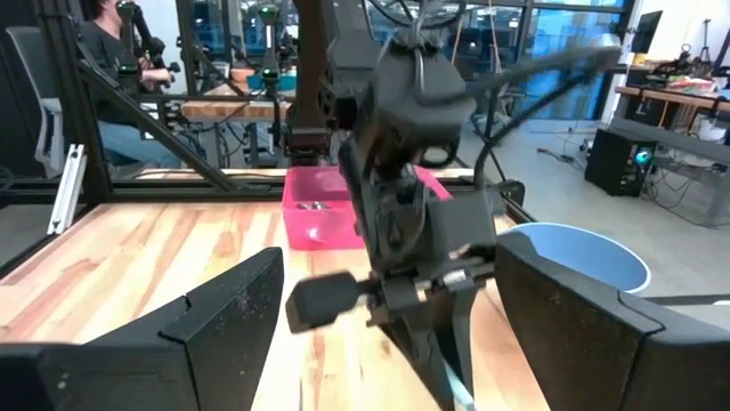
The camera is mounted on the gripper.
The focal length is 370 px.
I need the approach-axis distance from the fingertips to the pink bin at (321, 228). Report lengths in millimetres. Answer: About 379 millimetres, forward only.
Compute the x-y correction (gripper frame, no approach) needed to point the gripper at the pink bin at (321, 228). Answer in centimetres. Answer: It's 7.1 centimetres left and 16.2 centimetres down in the gripper's frame.
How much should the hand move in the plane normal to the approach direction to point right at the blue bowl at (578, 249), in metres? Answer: It's 0.258 metres right and 0.162 metres down.
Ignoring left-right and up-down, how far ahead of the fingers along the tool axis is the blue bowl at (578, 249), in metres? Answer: 0.316 metres.
